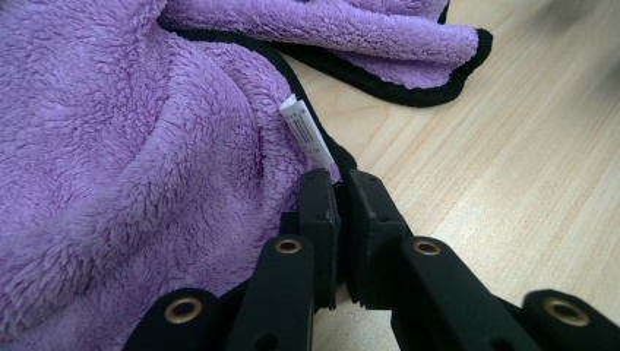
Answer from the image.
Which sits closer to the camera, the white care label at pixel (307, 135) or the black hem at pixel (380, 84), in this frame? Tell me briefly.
The white care label is nearer.
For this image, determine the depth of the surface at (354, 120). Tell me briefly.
Somewhere near 134 millimeters.
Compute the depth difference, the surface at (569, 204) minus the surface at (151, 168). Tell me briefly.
50 millimeters.
